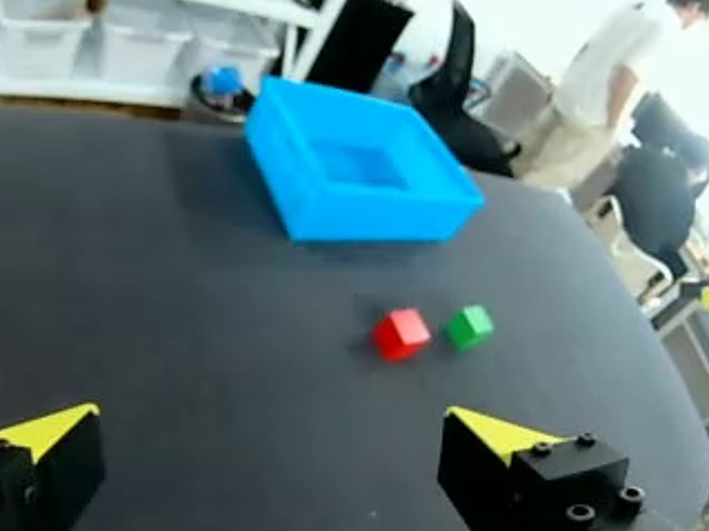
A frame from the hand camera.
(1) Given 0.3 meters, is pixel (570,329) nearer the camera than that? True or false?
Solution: false
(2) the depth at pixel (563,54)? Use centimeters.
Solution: I'd say 265.6 centimeters.
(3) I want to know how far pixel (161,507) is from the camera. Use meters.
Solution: Somewhere near 0.218 meters.
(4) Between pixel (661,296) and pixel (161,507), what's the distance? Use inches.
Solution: Around 96.5 inches, point to point.
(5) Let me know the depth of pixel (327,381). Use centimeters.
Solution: Estimated at 34.1 centimeters.
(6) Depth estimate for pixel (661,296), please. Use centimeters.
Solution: I'd estimate 201.0 centimeters.
